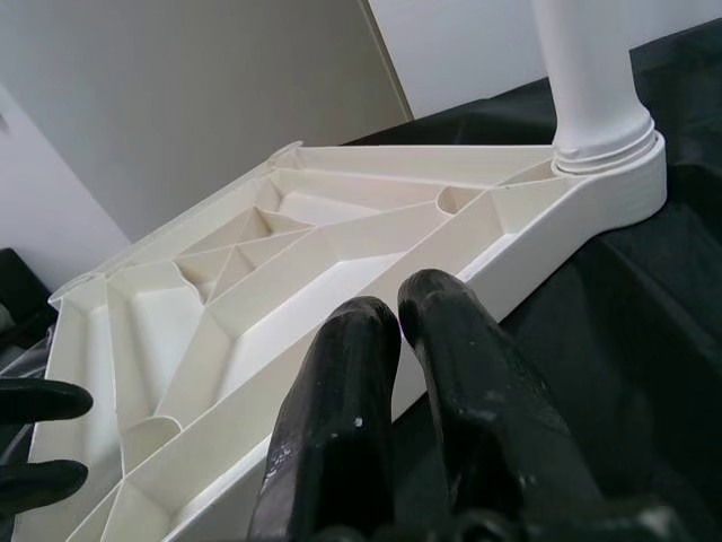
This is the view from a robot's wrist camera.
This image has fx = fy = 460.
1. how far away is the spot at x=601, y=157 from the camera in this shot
approximately 192 mm
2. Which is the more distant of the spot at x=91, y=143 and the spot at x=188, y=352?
the spot at x=91, y=143
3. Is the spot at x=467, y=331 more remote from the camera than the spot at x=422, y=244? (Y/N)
N
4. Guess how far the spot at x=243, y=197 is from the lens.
approximately 468 mm
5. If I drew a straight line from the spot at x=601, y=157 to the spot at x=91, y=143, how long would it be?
approximately 934 mm
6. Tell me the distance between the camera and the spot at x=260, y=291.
approximately 278 mm
